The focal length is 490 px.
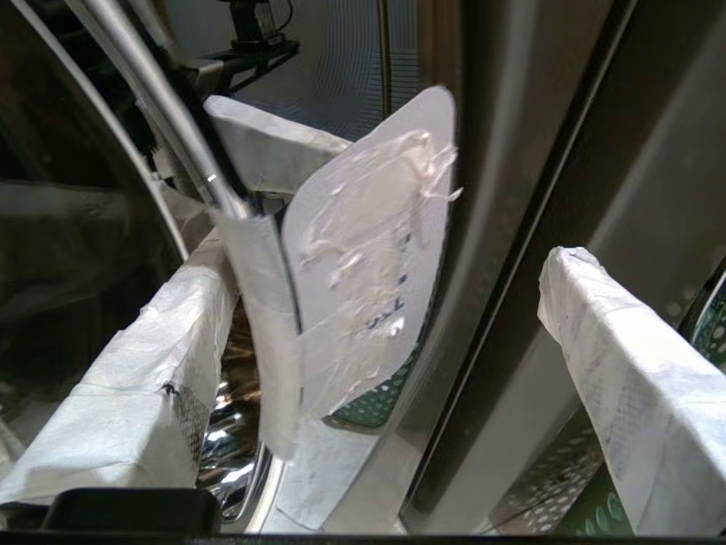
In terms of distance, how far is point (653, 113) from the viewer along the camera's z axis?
0.206m

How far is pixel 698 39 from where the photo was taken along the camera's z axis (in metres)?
0.187

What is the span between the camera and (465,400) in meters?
0.344

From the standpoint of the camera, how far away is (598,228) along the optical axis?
243mm

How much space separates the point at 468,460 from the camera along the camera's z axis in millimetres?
408

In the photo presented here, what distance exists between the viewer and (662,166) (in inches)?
8.86

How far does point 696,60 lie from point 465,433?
278 mm

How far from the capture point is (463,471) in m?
0.423

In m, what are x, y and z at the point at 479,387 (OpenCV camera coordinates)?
(0.077, 0.076, 0.334)

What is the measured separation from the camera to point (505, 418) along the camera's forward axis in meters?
0.369

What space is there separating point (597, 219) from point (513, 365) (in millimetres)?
115

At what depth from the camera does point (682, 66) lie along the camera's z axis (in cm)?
19.3

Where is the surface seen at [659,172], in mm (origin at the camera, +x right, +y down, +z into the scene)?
(132, -45, 227)

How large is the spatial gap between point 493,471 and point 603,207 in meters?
0.278

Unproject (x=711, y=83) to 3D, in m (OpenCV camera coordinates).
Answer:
(0.137, -0.074, 0.200)
